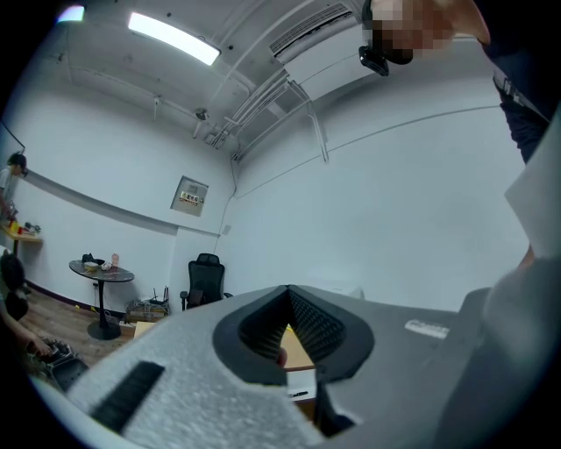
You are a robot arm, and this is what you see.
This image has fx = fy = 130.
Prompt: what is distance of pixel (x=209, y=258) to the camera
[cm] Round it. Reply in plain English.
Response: From the viewpoint of this photo, pixel (x=209, y=258) is 172 cm away.

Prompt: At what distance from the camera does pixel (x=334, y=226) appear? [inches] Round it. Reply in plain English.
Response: The depth of pixel (x=334, y=226) is 35 in.

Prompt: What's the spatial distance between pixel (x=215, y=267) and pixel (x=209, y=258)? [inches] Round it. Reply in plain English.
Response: Measured point to point, pixel (x=215, y=267) and pixel (x=209, y=258) are 6 in apart.

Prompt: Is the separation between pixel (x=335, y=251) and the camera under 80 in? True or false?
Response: true

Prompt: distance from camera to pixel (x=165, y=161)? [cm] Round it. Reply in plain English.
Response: The camera sees pixel (x=165, y=161) at a depth of 148 cm.

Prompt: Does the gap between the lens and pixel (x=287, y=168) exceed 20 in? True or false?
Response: true

